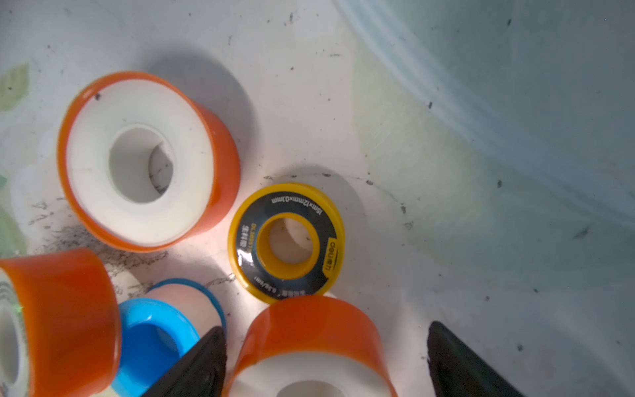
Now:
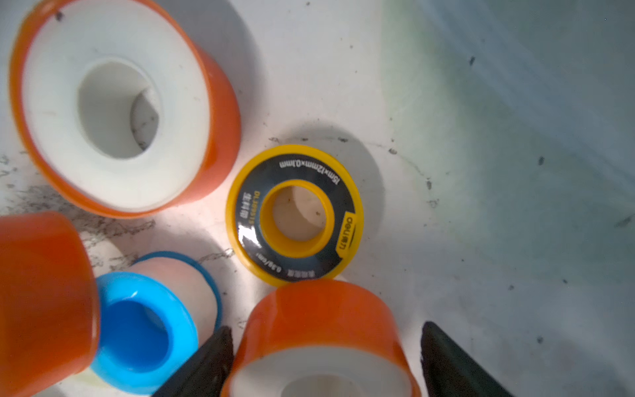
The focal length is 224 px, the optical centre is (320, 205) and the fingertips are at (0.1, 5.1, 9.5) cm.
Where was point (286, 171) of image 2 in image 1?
[278, 206]
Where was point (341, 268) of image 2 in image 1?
[328, 287]
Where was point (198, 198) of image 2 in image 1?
[205, 230]
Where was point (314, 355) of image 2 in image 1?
[302, 362]
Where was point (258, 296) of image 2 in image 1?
[256, 315]
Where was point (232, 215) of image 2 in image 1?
[233, 244]
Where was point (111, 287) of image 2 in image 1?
[131, 312]
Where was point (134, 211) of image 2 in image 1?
[151, 246]
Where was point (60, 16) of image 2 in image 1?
[98, 97]
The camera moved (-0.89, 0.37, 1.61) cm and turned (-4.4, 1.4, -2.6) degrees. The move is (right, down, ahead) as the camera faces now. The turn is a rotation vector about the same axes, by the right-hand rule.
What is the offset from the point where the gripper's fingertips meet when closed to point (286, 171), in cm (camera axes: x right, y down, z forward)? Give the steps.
Same point in image 1: (278, 206)
Lens distortion: small, but non-square pixels can throw off triangulation
Depth by eye ~ 8.8 cm
Right of the camera = (x - centre x) * depth / focal length = (286 - 320) * 8.8 / 224 = -1.3 cm
Down from the camera = (y - centre y) * depth / focal length = (171 - 205) * 8.8 / 224 = -1.3 cm
Offset = (right, down, depth) - fingertips = (-1.3, -1.3, 8.8) - (0.1, 5.1, 9.5) = (-1.4, -6.4, -0.7) cm
Would the fingertips close on that exact spot? no
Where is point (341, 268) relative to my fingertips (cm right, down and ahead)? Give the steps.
Same point in image 1: (328, 287)
Lens distortion: small
With the camera's turn undone = (328, 287) rotated by (4.4, -1.4, 2.6) degrees = (319, 268)
Disparity in x = 319 - 341 = -22 px
Pixels from centre = 319 - 320 = -1 px
Depth = (focal length * move right - pixels from centre * move ahead) / disparity = (224 * (-0.89) - (-1) * 1.61) / (-22) = (-199.36 - (-1.61)) / (-22) = -197.75 / (-22) = 9.0 cm
Right of the camera = (x - centre x) * depth / focal length = (341 - 320) * 9.0 / 224 = 0.8 cm
Down from the camera = (y - centre y) * depth / focal length = (268 - 205) * 9.0 / 224 = 2.5 cm
Offset = (right, down, depth) - fingertips = (0.8, 2.5, 9.0) - (0.1, 5.1, 9.5) = (0.7, -2.6, -0.5) cm
Would the fingertips close on that exact spot? no
